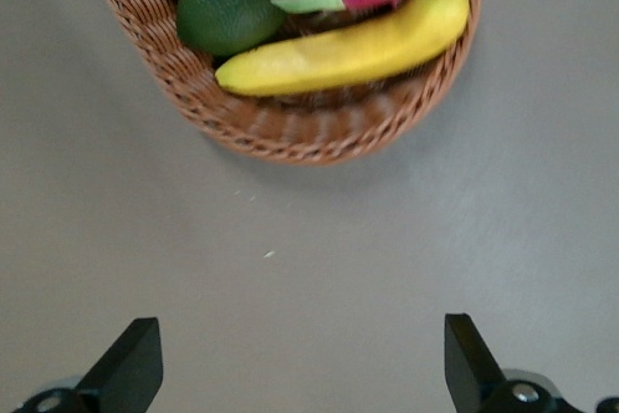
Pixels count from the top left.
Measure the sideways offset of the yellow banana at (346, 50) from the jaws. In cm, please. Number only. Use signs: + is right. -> 2.0
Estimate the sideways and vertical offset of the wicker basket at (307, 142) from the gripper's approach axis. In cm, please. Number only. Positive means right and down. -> (-0.7, -4.4)
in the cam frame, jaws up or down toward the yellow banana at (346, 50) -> up
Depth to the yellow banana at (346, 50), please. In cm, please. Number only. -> 33.3
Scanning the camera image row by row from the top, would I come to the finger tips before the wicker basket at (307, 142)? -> no
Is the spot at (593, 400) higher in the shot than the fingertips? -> no
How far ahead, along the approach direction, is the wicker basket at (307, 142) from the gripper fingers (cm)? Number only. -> 18.4
